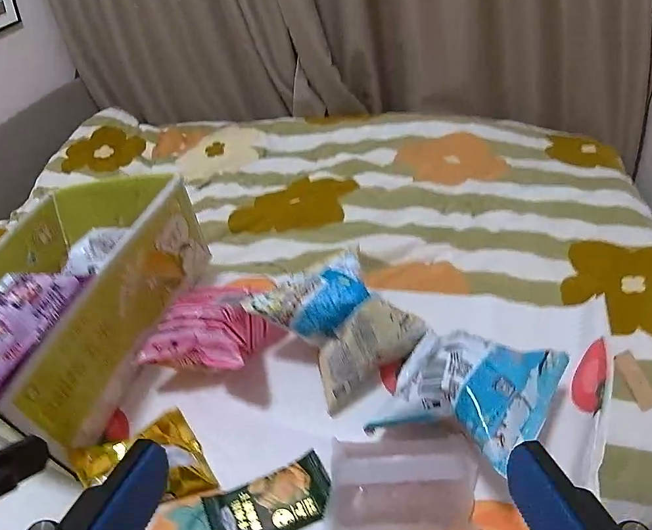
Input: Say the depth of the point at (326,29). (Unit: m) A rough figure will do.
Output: 1.15 metres
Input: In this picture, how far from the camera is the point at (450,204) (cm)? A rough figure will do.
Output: 82 centimetres
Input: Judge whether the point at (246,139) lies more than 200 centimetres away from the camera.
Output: No
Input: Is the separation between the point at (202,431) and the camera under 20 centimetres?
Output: No
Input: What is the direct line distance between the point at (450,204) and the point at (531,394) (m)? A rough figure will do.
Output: 0.65 metres
